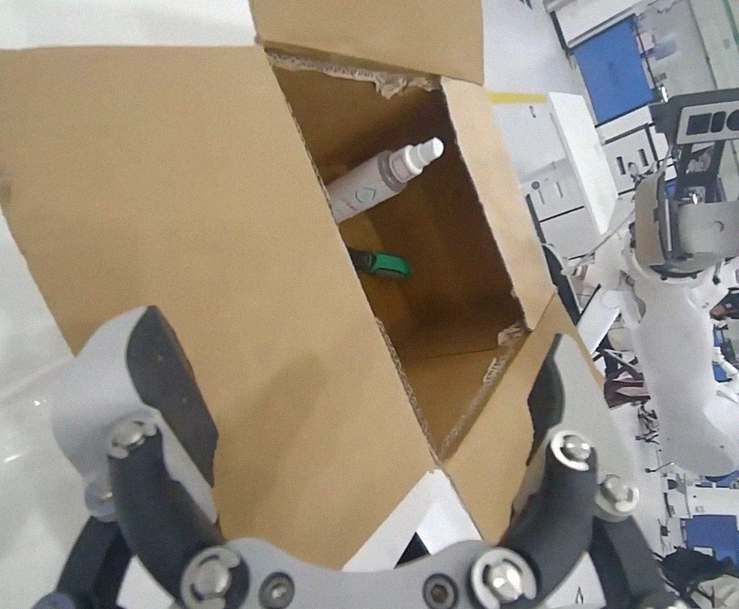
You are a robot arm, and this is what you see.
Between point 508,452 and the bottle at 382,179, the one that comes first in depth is point 508,452.
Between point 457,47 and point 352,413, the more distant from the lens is point 457,47.
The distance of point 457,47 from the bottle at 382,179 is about 132 mm.
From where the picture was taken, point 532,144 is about 3578 mm away.
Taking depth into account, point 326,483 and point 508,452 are 140 mm apart.
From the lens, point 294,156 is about 187 mm away.
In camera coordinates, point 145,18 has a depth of 311 mm.
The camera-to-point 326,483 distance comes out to 171 mm.
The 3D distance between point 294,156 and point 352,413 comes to 127 mm.
